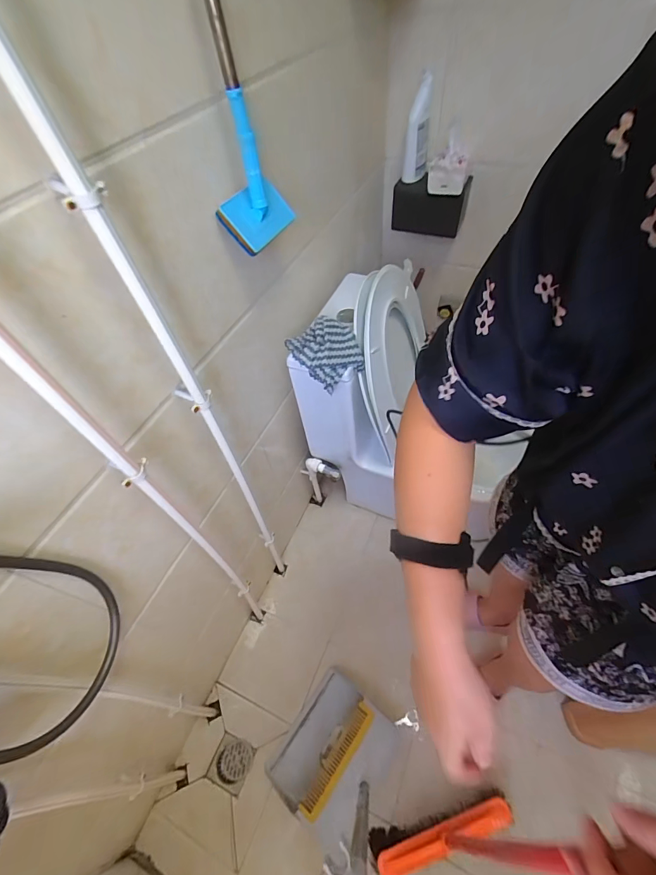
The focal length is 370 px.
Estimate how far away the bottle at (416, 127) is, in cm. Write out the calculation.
Opposite edges: (425, 72), (412, 183)
True size ≈ 28.6 cm
Size in pixels = √((425 − 412)² + (183 − 72)²) = 112 px
Distance from the camera = focal length × true size ÷ size in pixels = 370 × 28.6 ÷ 112 = 94.5 cm
